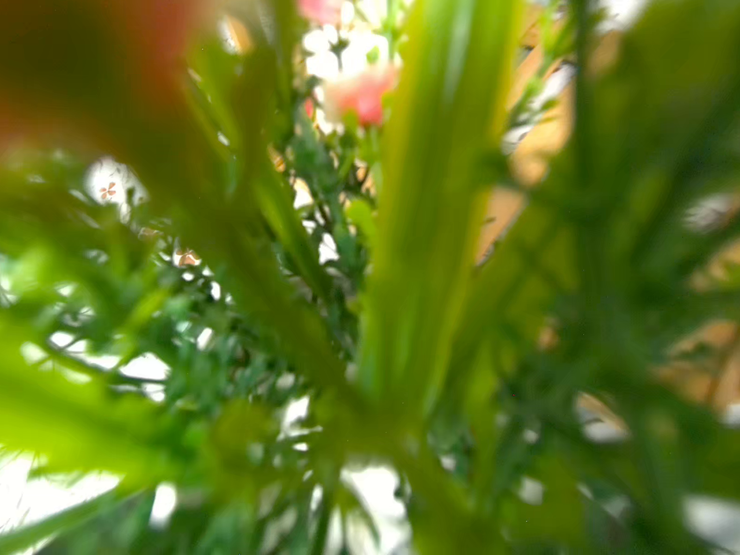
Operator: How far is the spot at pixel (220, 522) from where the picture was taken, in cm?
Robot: 5.5 cm
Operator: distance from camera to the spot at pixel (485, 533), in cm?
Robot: 7.8 cm
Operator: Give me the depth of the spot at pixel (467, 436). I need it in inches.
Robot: 2.5 in
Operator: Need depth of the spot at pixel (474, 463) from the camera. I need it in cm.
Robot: 9.2 cm
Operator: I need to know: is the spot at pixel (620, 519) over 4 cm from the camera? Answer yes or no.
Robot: yes
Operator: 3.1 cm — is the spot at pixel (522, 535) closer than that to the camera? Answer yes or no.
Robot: no
